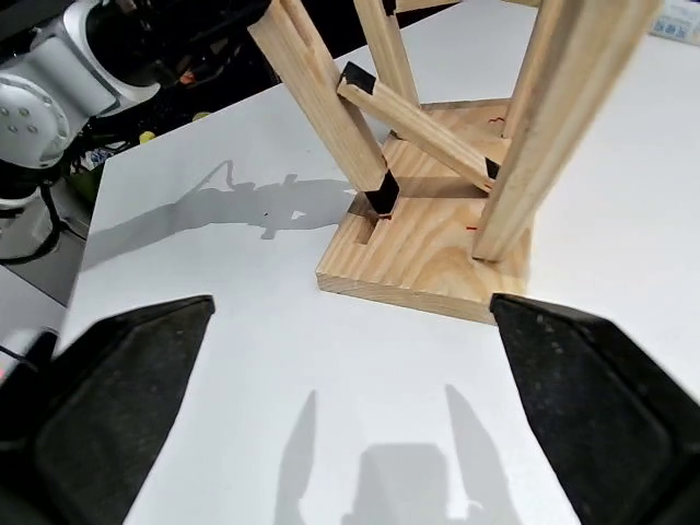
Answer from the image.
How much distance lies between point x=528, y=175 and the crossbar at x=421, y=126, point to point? 8.3 centimeters
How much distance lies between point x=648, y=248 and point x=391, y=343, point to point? 18.0 centimeters
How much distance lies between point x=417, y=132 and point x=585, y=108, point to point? 10.2 centimeters
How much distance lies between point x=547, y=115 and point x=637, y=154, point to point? 22.0 centimeters
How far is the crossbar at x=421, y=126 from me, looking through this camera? 20.4 centimeters
